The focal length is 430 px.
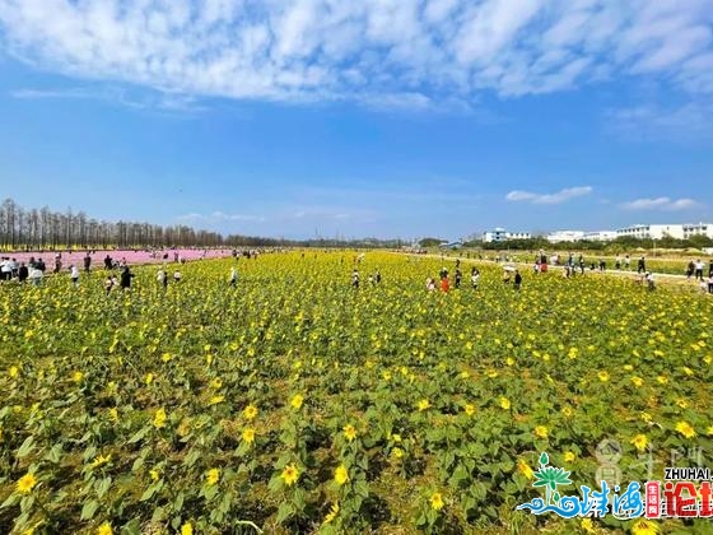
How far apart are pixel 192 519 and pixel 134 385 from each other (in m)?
4.86

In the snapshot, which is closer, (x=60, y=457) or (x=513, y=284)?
(x=60, y=457)

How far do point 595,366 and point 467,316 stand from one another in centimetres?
653

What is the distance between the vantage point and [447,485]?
514 centimetres

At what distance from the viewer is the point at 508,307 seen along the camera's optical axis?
18.1 meters

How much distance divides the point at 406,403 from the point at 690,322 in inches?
484

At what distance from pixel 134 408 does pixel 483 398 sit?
6.05 metres

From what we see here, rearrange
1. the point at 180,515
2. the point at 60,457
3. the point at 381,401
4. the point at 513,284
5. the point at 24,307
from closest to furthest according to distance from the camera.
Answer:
1. the point at 180,515
2. the point at 60,457
3. the point at 381,401
4. the point at 24,307
5. the point at 513,284

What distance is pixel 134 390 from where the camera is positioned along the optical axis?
8.03 metres

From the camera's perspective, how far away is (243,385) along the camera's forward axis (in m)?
8.08

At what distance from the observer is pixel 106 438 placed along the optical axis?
579cm

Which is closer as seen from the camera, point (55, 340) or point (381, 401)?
point (381, 401)

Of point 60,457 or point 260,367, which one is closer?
point 60,457

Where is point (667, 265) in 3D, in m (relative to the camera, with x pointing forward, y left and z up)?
(46.71, -33.24, 0.16)

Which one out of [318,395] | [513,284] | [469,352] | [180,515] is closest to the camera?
[180,515]

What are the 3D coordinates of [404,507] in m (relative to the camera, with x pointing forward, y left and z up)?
(4.83, -0.53, -2.70)

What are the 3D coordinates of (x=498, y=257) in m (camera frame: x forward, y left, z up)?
(66.88, -21.91, 1.42)

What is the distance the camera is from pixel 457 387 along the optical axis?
8.08 meters

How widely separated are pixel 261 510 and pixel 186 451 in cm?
174

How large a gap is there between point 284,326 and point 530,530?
1024 centimetres

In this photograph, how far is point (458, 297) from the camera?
2103 cm

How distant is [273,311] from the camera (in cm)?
1702

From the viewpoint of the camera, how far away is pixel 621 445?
18.7 feet
